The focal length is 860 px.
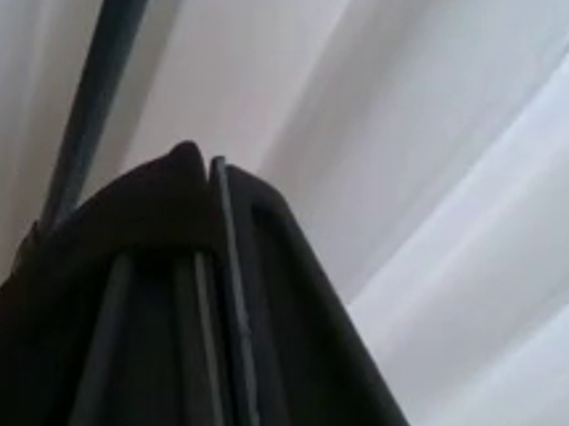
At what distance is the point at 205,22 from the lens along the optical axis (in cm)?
60.4

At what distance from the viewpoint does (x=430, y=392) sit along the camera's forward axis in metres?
0.920

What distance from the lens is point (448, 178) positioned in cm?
69.7

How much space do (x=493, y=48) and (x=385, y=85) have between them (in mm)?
86

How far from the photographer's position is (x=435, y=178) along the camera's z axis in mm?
701

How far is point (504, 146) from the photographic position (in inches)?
26.48

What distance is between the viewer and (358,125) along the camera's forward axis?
27.74 inches

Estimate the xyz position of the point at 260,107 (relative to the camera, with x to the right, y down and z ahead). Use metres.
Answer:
(-0.022, -0.087, 0.722)

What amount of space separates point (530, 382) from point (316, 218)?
0.279m

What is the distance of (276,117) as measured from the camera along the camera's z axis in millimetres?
737

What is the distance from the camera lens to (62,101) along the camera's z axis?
28.60 inches

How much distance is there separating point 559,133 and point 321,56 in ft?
0.599

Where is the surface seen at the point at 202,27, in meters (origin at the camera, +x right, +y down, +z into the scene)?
(-0.059, -0.130, 0.604)

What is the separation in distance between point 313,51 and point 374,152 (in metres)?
0.093

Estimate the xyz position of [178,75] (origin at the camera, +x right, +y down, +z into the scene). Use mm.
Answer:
(-79, -101, 631)

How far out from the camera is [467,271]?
0.783 meters
